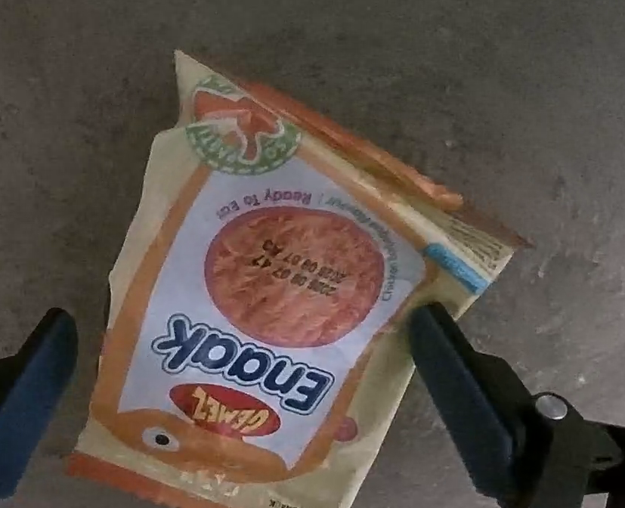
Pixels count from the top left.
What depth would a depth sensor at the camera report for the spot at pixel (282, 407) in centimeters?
10.8 cm.
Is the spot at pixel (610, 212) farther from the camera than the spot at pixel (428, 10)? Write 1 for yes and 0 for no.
1
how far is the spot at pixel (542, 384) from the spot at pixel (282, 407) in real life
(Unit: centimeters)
10.0 cm.
